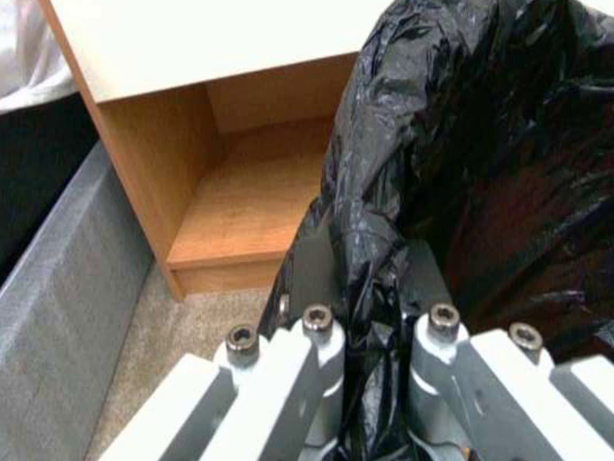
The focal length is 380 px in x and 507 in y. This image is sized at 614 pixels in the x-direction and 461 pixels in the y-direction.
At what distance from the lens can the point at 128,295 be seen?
0.601m

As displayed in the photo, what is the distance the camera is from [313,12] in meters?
0.383

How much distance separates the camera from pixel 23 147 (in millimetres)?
475

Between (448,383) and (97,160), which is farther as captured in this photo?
(97,160)

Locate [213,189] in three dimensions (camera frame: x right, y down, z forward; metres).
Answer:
(-0.170, -0.055, 0.685)

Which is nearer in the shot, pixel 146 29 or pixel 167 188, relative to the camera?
pixel 146 29

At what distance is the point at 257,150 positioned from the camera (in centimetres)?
74.8

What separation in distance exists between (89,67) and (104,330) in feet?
0.880

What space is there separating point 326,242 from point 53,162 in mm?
540

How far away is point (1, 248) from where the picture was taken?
0.441 m

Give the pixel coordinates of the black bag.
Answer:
(538, 148)

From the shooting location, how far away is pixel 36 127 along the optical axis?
496 millimetres

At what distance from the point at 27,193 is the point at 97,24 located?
0.634 ft

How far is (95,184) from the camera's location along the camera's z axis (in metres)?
0.560

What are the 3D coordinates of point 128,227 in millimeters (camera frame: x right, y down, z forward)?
(-289, -4, 615)

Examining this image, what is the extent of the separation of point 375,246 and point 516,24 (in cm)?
10.7

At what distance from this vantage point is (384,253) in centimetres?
10.6

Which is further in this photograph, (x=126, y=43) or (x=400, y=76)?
(x=126, y=43)
